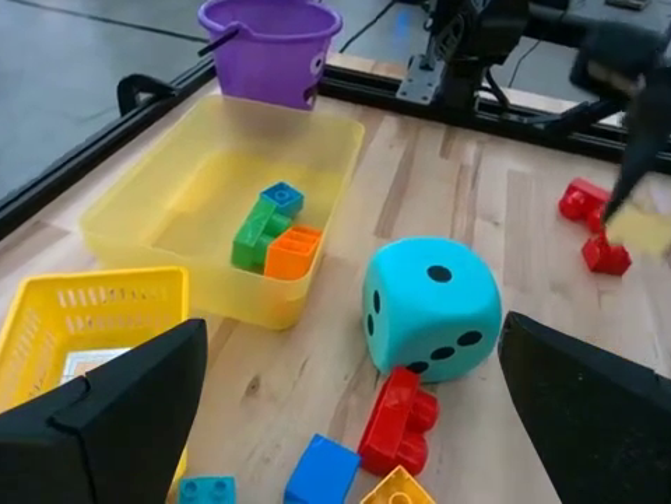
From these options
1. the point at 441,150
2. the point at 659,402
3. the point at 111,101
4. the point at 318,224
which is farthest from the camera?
the point at 111,101

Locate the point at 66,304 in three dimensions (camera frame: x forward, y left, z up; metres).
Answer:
(0.313, 0.193, -0.038)

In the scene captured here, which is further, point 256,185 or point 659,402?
point 256,185

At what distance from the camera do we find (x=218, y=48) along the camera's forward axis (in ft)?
1.660

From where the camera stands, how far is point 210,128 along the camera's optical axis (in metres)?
0.518

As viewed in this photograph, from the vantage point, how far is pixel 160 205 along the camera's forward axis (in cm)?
45.2

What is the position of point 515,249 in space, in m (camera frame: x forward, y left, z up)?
(0.474, -0.183, 0.002)

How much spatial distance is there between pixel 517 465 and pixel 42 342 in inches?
13.23

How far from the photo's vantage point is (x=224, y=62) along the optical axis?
515 mm

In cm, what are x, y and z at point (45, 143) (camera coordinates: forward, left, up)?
(215.1, 143.1, 53.5)

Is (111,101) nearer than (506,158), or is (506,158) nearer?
(506,158)

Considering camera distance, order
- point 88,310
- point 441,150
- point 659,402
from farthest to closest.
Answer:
1. point 441,150
2. point 88,310
3. point 659,402

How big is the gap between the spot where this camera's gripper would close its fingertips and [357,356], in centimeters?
25.3

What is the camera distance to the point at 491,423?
327mm

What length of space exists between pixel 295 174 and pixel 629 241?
1.122 ft

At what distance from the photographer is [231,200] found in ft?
1.577

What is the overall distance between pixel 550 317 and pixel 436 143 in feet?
0.978

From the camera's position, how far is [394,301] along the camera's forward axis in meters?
0.299

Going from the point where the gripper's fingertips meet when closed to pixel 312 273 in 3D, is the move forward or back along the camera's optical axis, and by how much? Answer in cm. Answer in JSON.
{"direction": "forward", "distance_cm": 22.3}

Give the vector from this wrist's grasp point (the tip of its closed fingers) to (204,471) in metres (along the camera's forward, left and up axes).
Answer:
(0.170, 0.087, -0.118)

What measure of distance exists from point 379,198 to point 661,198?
1.195ft

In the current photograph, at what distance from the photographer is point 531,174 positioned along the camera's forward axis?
58.7 centimetres

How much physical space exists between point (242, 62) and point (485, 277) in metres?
0.361

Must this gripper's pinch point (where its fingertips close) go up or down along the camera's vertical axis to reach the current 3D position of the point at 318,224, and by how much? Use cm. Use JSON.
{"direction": "up", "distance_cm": 4.8}

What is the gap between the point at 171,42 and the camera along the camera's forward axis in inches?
127.69

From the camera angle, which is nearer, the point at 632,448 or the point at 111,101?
the point at 632,448

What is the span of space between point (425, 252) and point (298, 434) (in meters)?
0.155
